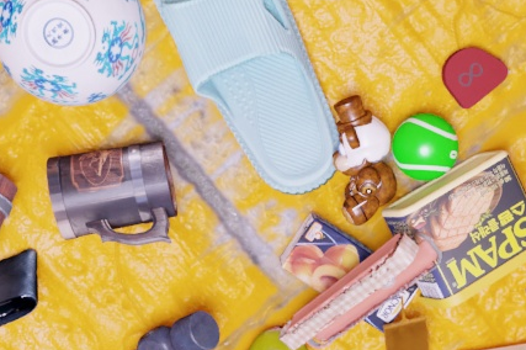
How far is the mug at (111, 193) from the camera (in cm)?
106.4
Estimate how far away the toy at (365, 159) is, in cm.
108.3
